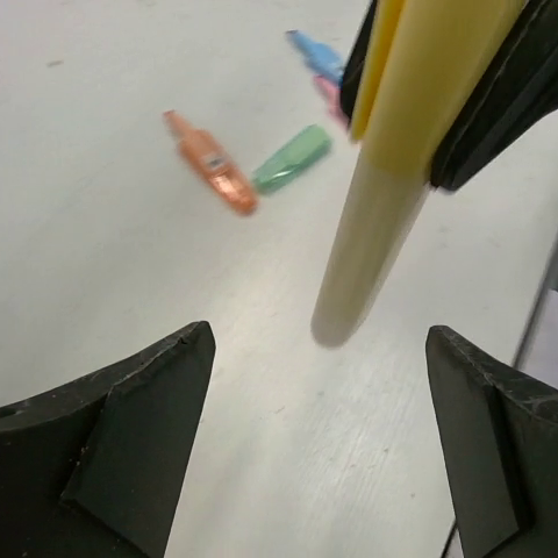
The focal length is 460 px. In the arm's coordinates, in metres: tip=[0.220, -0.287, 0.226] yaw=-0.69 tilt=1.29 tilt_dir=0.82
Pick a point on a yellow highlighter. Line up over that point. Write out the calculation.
Yellow highlighter: at (431, 47)
Where the gripper would land: (317, 334)
Offset right in the picture ≈ -0.003 m
Offset up in the picture ≈ 0.012 m
Picture right, in the arm's axes = (cos(yaw), sin(yaw)) = (cos(-0.69), sin(-0.69)) = (0.771, -0.637)
Picture up, in the arm's axes = (-sin(yaw), cos(yaw)) = (0.637, 0.771)
Move = offset right · picture right + offset up · picture up = -0.003 · (0.771, -0.637) + 0.012 · (0.637, 0.771) = (0.005, 0.011) m
Goal = tip + move = (0.220, -0.287) + (0.005, 0.011) = (0.225, -0.276) m
Length of the move = √(0.005² + 0.011²) = 0.012 m
Already lined up (within 0.02 m)? 0.012 < 0.02, so yes
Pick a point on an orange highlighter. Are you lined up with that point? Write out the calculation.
Orange highlighter: at (199, 148)
Where the gripper would land: (317, 334)
Offset right in the picture ≈ -0.072 m
Offset up in the picture ≈ 0.211 m
Picture right, in the arm's axes = (cos(yaw), sin(yaw)) = (cos(-0.69), sin(-0.69)) = (0.771, -0.637)
Picture up, in the arm's axes = (-sin(yaw), cos(yaw)) = (0.637, 0.771)
Move = offset right · picture right + offset up · picture up = -0.072 · (0.771, -0.637) + 0.211 · (0.637, 0.771) = (0.079, 0.209) m
Goal = tip + move = (0.220, -0.287) + (0.079, 0.209) = (0.299, -0.078) m
Length of the move = √(0.079² + 0.209²) = 0.223 m
Lined up (within 0.02 m)? 0.223 ≥ 0.02, so no
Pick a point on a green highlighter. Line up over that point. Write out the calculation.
Green highlighter: at (310, 144)
Where the gripper would land: (317, 334)
Offset right in the picture ≈ 0.023 m
Offset up in the picture ≈ 0.237 m
Picture right, in the arm's axes = (cos(yaw), sin(yaw)) = (cos(-0.69), sin(-0.69)) = (0.771, -0.637)
Picture up, in the arm's axes = (-sin(yaw), cos(yaw)) = (0.637, 0.771)
Move = offset right · picture right + offset up · picture up = 0.023 · (0.771, -0.637) + 0.237 · (0.637, 0.771) = (0.169, 0.168) m
Goal = tip + move = (0.220, -0.287) + (0.169, 0.168) = (0.389, -0.119) m
Length of the move = √(0.169² + 0.168²) = 0.238 m
Already lined up (within 0.02 m)? 0.238 ≥ 0.02, so no
